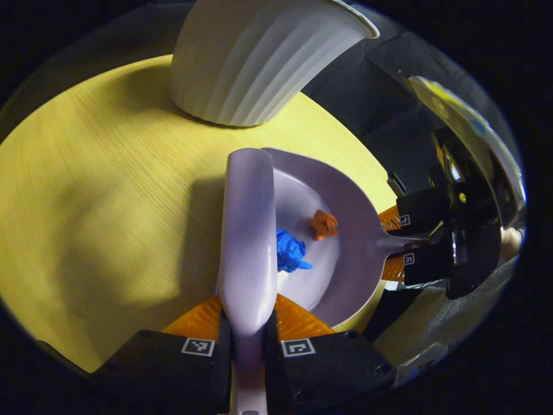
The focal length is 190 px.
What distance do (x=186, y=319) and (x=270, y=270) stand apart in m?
0.060

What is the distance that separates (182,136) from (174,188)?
0.072 metres

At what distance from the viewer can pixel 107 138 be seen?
11.8cm

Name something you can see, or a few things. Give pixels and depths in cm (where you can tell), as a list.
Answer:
- white ribbed bin (252, 63)
- broom (249, 230): 10.5 cm

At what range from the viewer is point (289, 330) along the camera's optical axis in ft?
0.258

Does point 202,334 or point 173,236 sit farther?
point 173,236

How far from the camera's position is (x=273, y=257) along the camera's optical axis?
0.341ft

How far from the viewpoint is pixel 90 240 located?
0.092 metres

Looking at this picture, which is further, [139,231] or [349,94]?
[349,94]

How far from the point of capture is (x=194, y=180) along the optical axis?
0.163 m

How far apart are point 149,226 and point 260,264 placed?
0.105 metres

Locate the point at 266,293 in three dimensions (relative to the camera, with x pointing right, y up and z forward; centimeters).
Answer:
(-0.4, -5.4, 9.2)

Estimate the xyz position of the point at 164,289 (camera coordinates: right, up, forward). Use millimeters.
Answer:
(-92, -80, 120)

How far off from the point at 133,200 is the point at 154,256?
5.9 centimetres

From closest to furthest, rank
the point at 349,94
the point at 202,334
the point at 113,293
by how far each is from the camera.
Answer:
the point at 202,334, the point at 113,293, the point at 349,94

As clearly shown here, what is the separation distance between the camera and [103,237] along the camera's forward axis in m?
0.100

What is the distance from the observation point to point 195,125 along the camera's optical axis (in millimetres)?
181

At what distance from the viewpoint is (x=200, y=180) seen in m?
0.167
